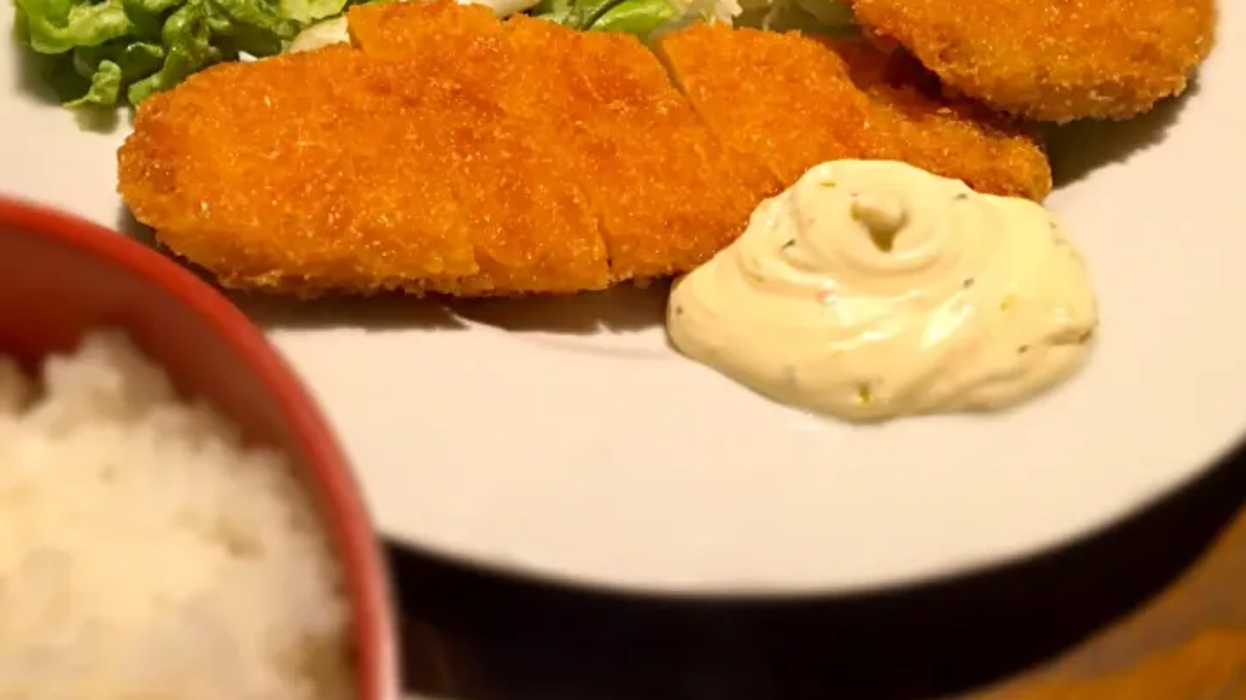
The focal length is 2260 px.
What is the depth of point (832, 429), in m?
0.349
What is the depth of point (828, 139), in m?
0.385
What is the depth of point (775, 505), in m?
0.338
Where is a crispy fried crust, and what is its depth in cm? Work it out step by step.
Pixel: (514, 154)
Edge pixels: (120, 175), (1025, 140)
Apparent size = sqrt((1025 - 120)^2 + (175 - 140)^2) = 906 px
True size ≈ 15.0 cm
Distance from the camera = focal length * true size / apparent size = 2260 * 15.0 / 906 = 37.4 cm
